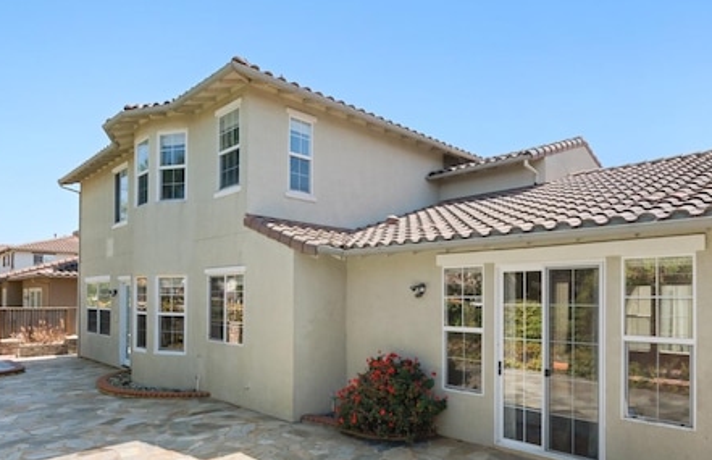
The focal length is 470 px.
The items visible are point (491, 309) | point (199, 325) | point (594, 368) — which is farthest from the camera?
point (199, 325)

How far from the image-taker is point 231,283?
11.3m

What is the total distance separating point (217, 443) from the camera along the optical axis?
817cm

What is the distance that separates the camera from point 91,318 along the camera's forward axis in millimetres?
18453

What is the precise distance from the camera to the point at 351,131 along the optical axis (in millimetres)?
12490

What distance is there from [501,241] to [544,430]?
3.04m

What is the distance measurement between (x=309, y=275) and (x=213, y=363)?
12.3 ft

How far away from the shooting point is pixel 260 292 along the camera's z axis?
407 inches

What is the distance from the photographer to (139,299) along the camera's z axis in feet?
44.1

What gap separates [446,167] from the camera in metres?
15.6

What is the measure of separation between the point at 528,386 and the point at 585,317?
58.0 inches

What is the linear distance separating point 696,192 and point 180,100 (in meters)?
10.5

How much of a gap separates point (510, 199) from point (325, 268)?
4.65 metres

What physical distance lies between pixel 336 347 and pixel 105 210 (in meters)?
11.8

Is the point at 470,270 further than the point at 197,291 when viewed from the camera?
No

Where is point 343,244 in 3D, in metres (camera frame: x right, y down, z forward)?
(-0.24, 0.32, 9.67)

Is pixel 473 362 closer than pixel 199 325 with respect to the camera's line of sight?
Yes

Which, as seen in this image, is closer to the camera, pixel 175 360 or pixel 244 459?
pixel 244 459

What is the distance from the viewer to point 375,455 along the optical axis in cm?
736

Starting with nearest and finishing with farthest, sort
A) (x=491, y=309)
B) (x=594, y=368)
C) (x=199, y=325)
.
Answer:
(x=594, y=368) → (x=491, y=309) → (x=199, y=325)

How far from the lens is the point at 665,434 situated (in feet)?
18.9

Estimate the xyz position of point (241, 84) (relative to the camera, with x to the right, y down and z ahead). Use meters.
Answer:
(-2.43, -3.09, 10.73)

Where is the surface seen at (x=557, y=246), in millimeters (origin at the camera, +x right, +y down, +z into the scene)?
(3097, 255, 7026)
